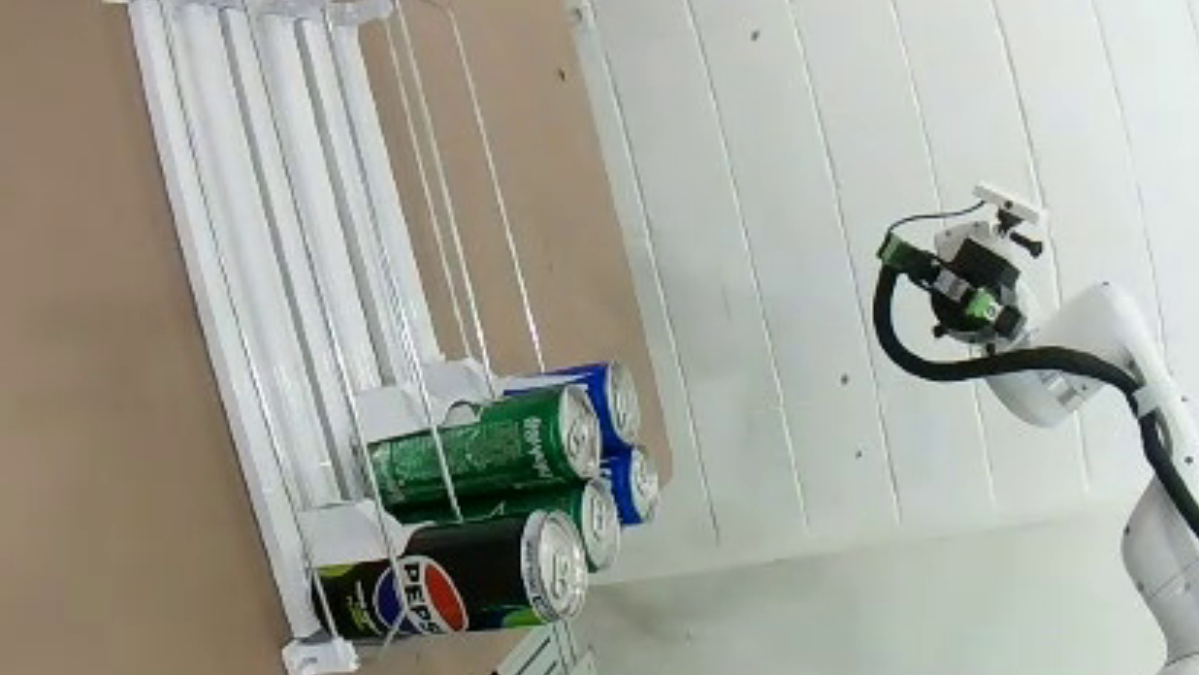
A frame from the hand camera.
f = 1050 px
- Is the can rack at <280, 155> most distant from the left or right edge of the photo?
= right
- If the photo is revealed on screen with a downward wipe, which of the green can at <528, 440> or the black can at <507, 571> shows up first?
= the green can
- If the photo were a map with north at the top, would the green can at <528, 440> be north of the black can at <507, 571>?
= yes
